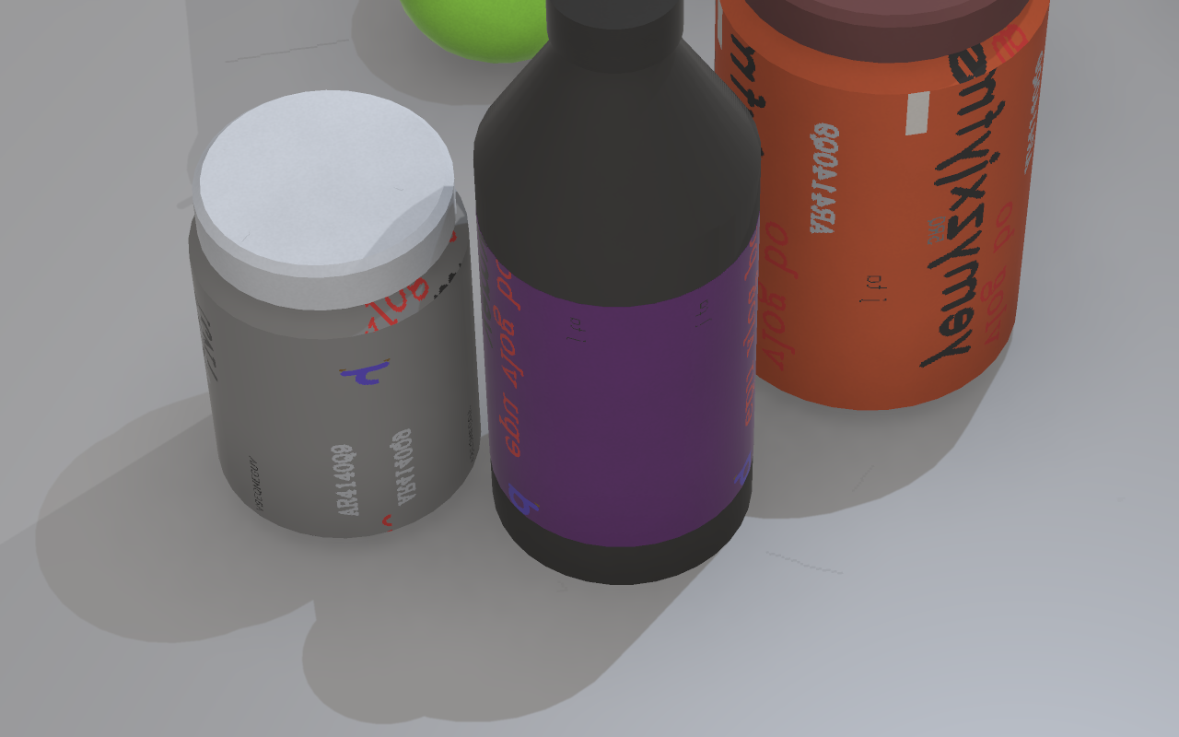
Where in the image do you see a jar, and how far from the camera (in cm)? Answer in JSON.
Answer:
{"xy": [336, 313], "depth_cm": 82.9}

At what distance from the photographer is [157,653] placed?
86.9 cm

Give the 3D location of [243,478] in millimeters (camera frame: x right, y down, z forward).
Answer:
(-85, 27, 884)

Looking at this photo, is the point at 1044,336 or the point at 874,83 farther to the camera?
the point at 1044,336

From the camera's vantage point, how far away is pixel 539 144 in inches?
31.17

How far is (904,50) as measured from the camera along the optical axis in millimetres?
820

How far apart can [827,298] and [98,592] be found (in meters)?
0.193

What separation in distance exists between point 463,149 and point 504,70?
3.3 centimetres

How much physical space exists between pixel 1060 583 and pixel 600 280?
15.6cm

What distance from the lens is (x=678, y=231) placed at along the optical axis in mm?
793

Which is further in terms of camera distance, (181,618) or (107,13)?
(107,13)

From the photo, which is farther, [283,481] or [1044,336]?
[1044,336]

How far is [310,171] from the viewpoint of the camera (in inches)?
32.97

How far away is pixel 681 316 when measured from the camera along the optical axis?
81.2 centimetres

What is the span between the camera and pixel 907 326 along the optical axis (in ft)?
2.908

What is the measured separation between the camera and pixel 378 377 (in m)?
0.843

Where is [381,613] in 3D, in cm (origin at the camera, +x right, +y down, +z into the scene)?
(-5.1, 6.0, 87.7)

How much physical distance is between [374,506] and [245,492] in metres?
0.034
